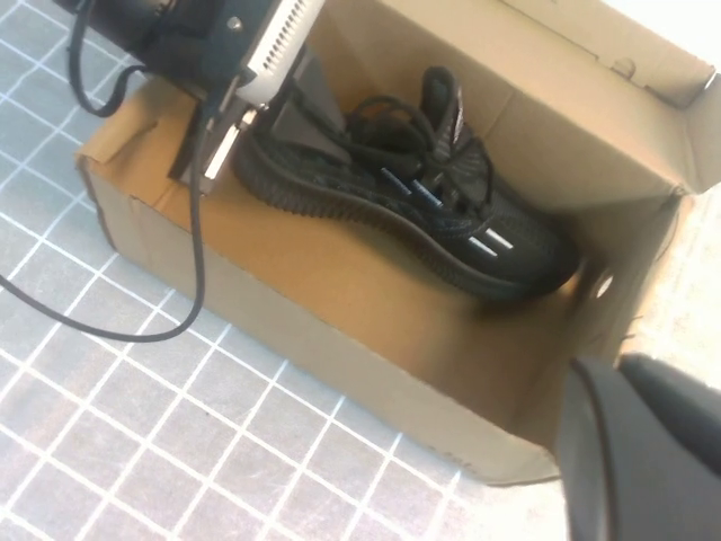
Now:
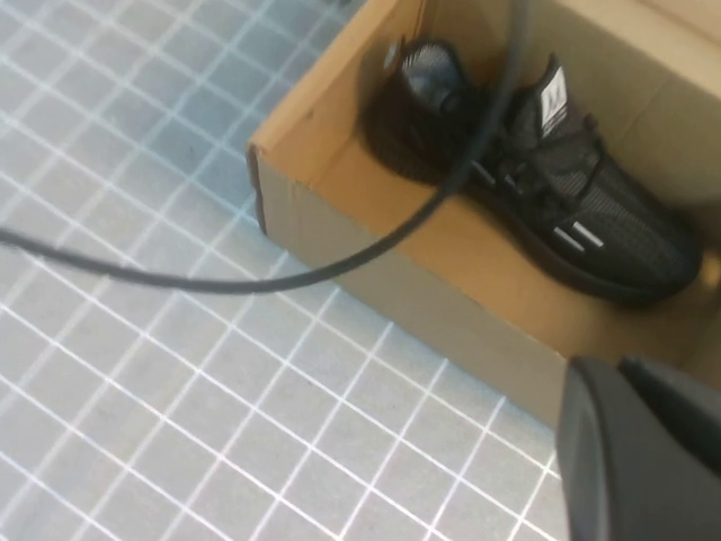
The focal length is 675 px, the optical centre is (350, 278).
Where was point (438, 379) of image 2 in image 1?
[341, 405]
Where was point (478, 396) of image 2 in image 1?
[381, 421]
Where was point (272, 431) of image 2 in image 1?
[165, 466]
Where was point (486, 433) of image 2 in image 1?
[389, 459]
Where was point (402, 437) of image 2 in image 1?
[304, 467]
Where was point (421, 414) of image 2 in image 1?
[324, 442]
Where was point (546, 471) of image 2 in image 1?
[450, 496]
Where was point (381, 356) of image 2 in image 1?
[282, 384]
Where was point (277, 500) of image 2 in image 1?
[170, 540]
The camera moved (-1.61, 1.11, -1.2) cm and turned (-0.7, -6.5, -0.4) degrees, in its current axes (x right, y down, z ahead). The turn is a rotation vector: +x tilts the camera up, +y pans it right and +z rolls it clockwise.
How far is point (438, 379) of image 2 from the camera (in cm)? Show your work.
Same point in image 1: (341, 405)
Lens distortion: small
Without the rotation = (341, 405) rotated by (0.7, 6.5, 0.4) degrees = (417, 397)
Shift in x = 417 - 438 = -21 px
Pixels from centre = 417 - 350 = 67 px
Depth = (focal length * move right - pixels from centre * move ahead) / shift = (675 * (-1.61) - 67 * (-1.2)) / (-21) = (-1086.75 - (-80.4)) / (-21) = -1006.35 / (-21) = 47.9 cm
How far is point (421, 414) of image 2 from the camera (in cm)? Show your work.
Same point in image 1: (324, 442)
Lens distortion: small
Without the rotation = (324, 442) rotated by (0.7, 6.5, 0.4) degrees = (400, 434)
Shift in x = 400 - 421 = -21 px
Pixels from centre = 400 - 350 = 50 px
Depth = (focal length * move right - pixels from centre * move ahead) / shift = (675 * (-1.61) - 50 * (-1.2)) / (-21) = (-1086.75 - (-60)) / (-21) = -1026.75 / (-21) = 48.9 cm
